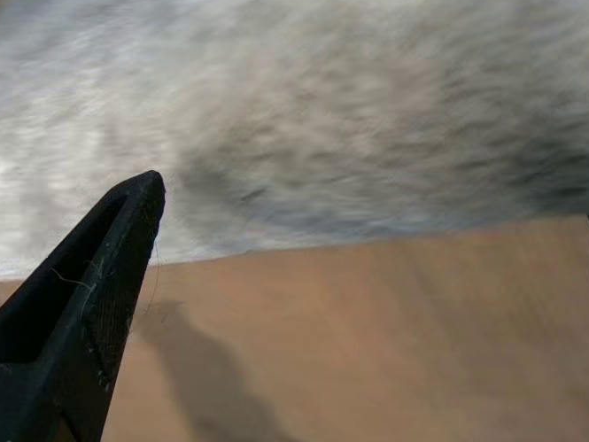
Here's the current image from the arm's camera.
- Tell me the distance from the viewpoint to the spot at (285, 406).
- It's roughly 39.6 centimeters from the lens.
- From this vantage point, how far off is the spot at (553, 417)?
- Roughly 24.9 centimeters.
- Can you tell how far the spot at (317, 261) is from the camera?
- Somewhere near 30.6 centimeters.
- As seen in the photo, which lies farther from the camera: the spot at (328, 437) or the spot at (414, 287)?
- The spot at (328, 437) is the farther one.
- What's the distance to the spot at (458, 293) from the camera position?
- It's 25.2 centimeters away.
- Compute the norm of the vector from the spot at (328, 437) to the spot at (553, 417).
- Just about 16.9 centimeters.
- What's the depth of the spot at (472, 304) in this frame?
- Depth: 24.9 centimeters.
